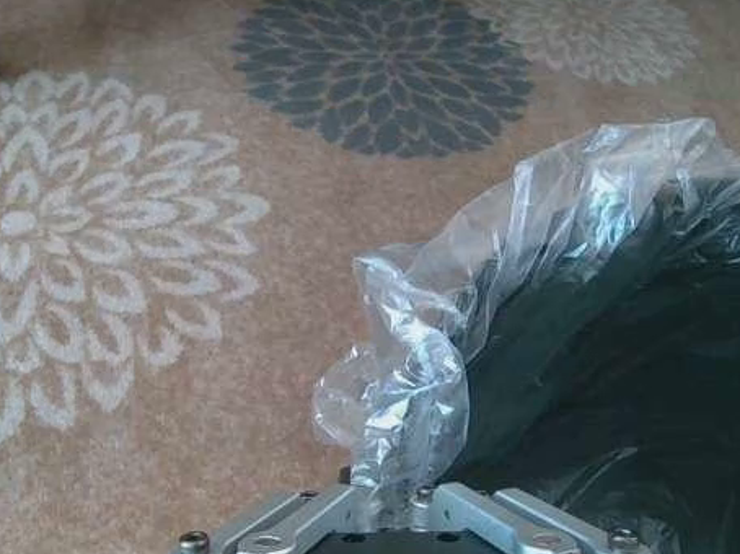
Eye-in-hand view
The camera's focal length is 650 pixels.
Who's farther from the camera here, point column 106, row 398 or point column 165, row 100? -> point column 165, row 100
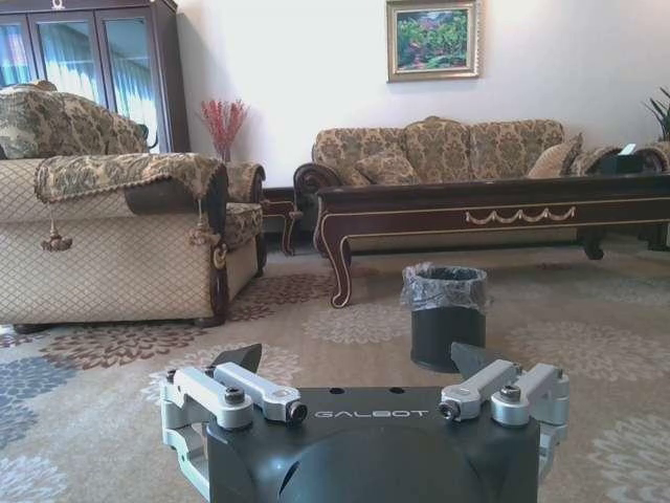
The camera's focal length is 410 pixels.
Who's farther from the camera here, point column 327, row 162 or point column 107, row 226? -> point column 327, row 162
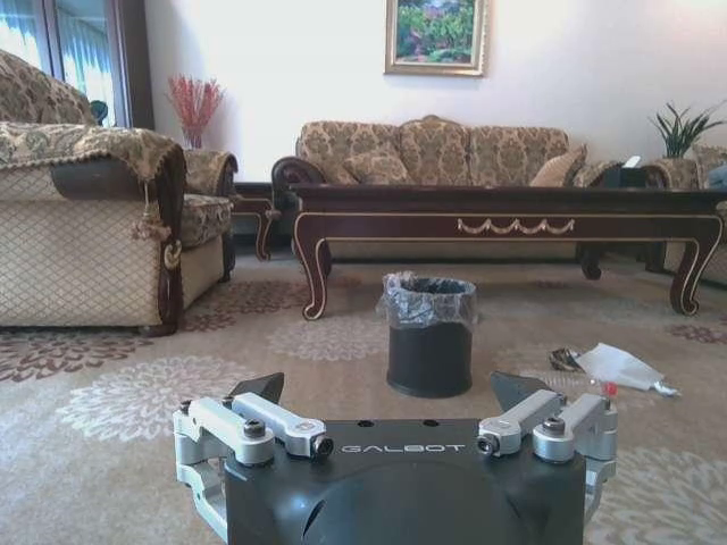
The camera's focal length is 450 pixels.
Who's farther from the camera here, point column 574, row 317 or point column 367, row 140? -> point column 367, row 140
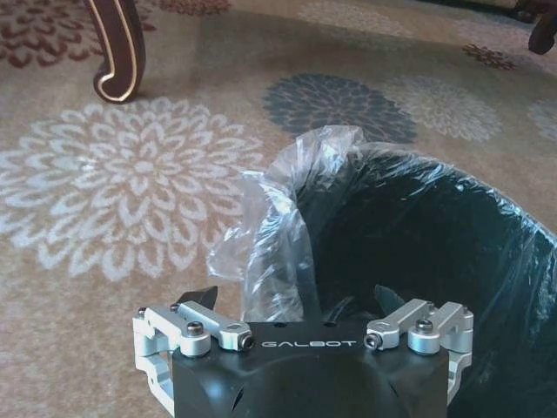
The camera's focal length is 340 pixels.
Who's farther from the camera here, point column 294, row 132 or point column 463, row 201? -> point column 294, row 132
